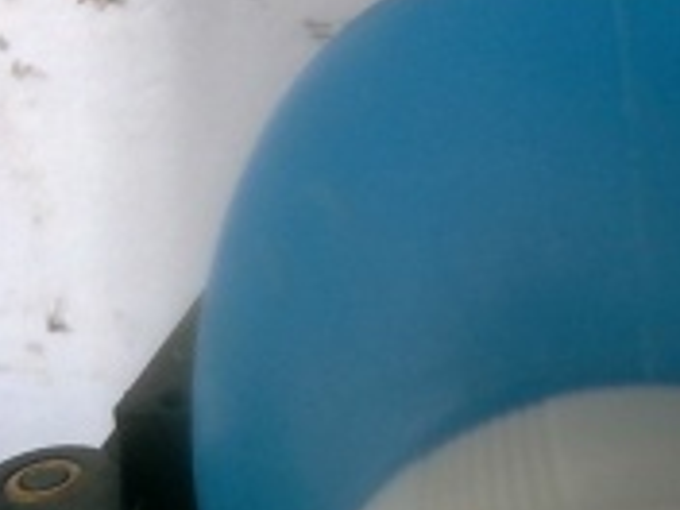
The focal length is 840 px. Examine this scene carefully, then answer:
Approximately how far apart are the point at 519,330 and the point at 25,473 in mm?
55

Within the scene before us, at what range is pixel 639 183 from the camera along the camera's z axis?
2.94 inches

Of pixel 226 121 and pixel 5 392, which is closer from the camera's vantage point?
pixel 226 121

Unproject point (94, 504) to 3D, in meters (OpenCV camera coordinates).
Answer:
(-0.024, 0.025, 0.084)

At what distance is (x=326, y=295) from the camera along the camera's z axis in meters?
0.08

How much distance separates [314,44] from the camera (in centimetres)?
26.3

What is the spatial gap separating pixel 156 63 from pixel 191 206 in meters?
0.05

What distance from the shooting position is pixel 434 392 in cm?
7.5

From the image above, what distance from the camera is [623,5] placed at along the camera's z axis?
0.264 ft

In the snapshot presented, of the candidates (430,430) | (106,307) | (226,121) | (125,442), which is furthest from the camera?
(106,307)

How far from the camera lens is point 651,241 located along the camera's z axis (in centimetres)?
7.3

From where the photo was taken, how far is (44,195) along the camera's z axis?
29.6 centimetres

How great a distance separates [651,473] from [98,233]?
0.26 meters

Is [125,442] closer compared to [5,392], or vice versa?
[125,442]

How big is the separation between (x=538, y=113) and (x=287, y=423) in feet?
0.13

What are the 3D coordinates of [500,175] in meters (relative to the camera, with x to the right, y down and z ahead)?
(0.015, -0.007, 0.077)

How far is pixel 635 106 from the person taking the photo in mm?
77
